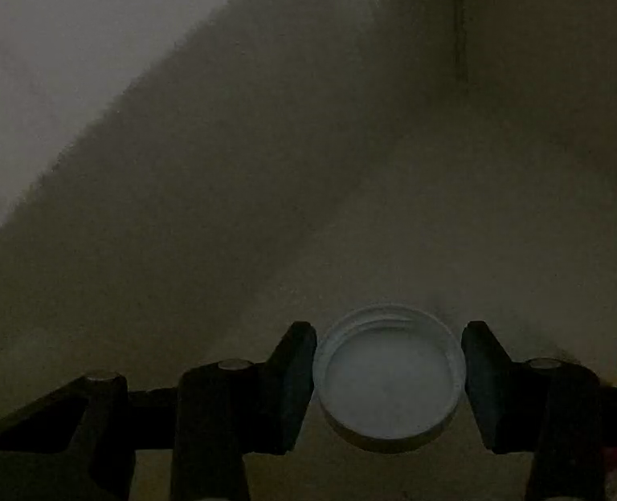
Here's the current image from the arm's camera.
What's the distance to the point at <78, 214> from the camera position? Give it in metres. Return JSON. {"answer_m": 0.13}
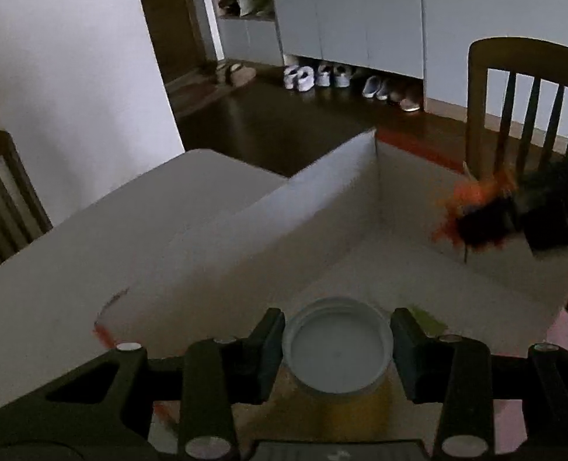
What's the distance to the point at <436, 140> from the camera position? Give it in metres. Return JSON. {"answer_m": 1.88}
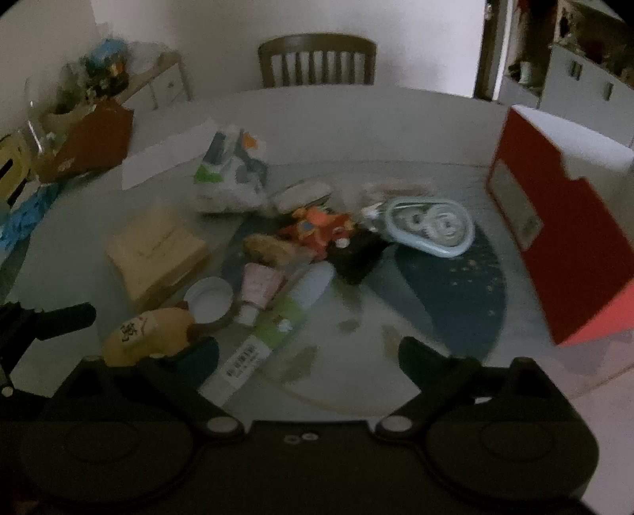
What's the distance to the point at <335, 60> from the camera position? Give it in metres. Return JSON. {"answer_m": 0.93}
